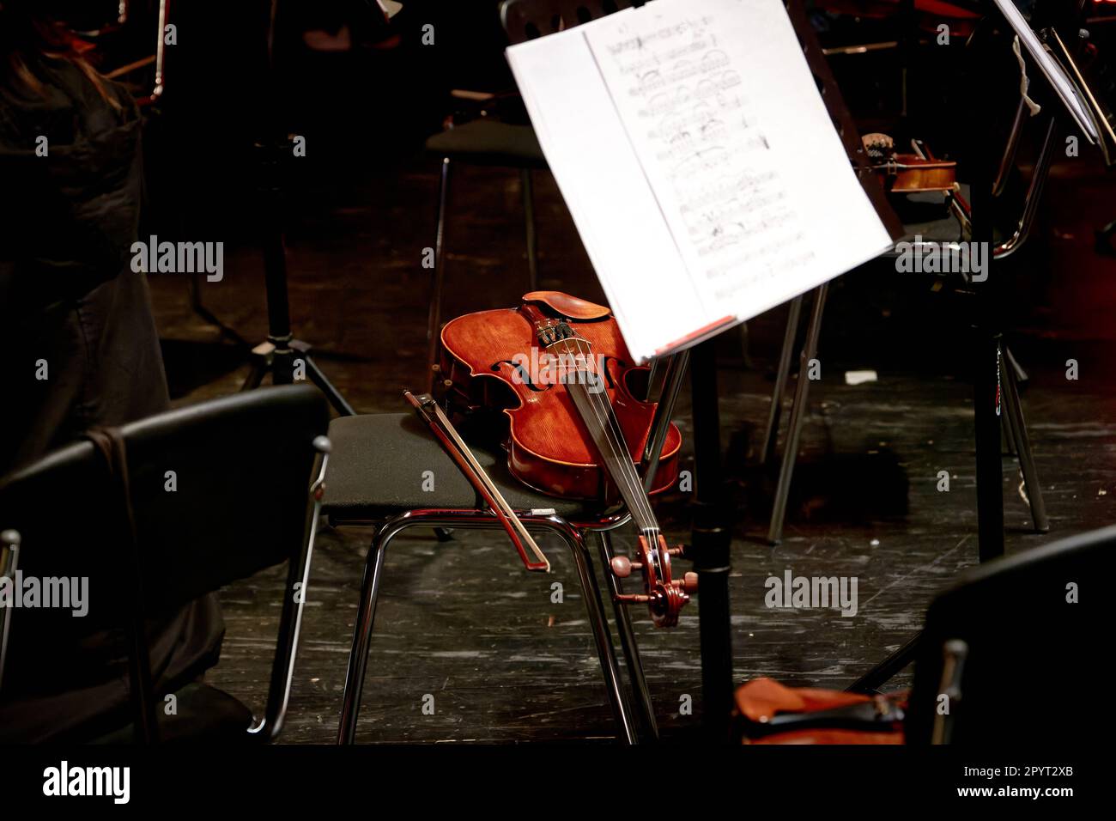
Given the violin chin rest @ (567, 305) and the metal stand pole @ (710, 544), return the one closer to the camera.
The metal stand pole is closer.
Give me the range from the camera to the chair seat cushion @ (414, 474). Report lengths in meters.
1.856 m from the camera.
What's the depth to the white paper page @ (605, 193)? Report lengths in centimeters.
Around 148.8 cm.
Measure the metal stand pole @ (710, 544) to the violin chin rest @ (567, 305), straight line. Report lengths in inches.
About 19.3 in.
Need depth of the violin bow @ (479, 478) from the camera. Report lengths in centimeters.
Looks like 181.0 cm.
